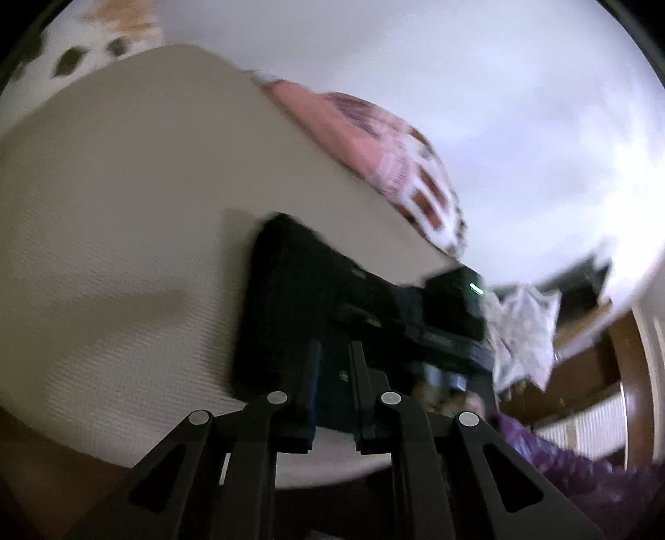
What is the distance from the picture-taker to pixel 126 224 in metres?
0.148

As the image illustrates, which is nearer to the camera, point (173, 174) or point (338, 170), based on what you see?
point (173, 174)

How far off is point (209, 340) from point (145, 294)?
6.0 cm

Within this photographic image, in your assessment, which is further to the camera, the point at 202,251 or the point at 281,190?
the point at 281,190

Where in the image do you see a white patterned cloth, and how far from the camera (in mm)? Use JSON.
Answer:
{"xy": [524, 328], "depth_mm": 1066}

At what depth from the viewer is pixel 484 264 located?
105.2cm

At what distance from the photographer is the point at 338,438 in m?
0.208

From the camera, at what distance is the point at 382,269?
0.412m

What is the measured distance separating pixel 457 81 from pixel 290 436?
0.754 metres

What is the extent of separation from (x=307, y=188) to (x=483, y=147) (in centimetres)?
62.0

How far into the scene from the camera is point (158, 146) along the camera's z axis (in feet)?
0.616

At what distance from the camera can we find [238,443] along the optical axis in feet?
0.182

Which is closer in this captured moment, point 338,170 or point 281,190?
point 281,190

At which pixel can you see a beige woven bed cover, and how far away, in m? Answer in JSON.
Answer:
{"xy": [125, 249], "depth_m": 0.143}

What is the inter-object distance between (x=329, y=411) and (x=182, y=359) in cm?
12.7

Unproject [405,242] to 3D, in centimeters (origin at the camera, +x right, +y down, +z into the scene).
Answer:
(15.8, -8.3, 54.2)

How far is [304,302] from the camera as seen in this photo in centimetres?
21.3

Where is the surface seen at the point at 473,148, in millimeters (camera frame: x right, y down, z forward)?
(422, -397, 615)

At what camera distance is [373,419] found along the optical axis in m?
0.074

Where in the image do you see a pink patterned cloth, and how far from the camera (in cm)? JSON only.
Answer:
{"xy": [374, 141], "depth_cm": 46.2}
